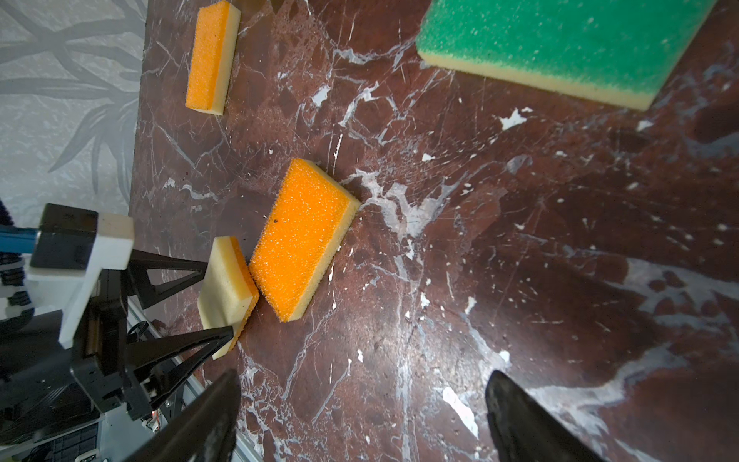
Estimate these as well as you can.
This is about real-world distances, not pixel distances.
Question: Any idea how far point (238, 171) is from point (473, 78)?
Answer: 26.0 centimetres or so.

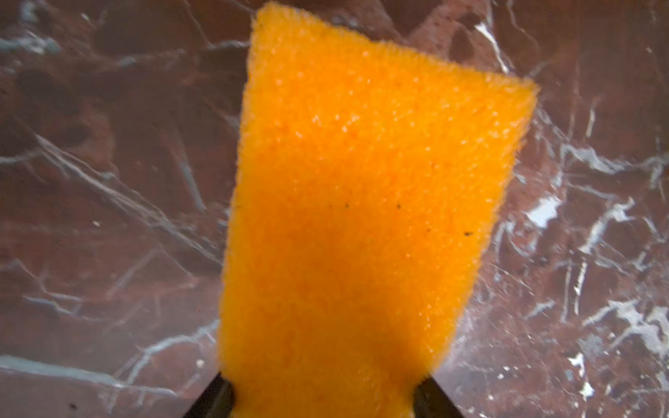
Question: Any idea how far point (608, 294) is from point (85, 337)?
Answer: 30.5 centimetres or so.

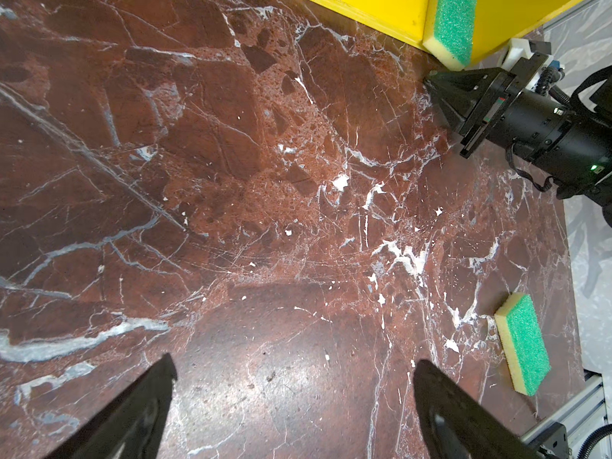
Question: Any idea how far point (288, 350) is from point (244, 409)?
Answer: 5.2 centimetres or so.

